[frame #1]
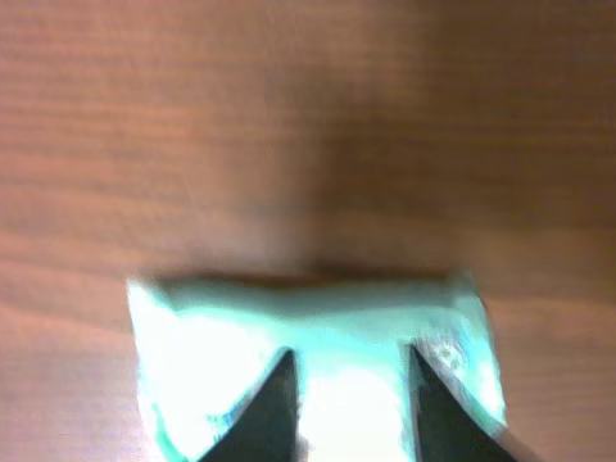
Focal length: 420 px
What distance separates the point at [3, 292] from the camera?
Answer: Somewhere near 15.9 cm.
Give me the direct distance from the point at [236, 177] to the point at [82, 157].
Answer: They're about 5.6 cm apart.
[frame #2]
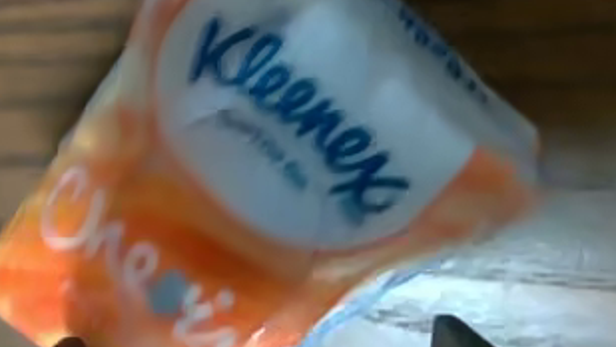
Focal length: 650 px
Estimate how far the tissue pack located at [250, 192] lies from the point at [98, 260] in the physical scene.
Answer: Best guess: 2.5 cm.
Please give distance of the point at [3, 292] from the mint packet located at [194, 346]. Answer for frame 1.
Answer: My estimate is 8.0 cm.
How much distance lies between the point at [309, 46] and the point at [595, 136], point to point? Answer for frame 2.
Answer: Roughly 4.7 cm in a straight line.
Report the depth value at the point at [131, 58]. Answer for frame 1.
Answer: Somewhere near 15.5 cm.
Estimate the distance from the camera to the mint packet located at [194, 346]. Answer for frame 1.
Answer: I'd say 13.4 cm.
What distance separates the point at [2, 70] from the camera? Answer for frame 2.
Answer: That's 11.3 cm.
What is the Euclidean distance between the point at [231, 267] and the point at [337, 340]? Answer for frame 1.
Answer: They're about 5.0 cm apart.
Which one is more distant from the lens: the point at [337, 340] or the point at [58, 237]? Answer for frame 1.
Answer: Probably the point at [58, 237].
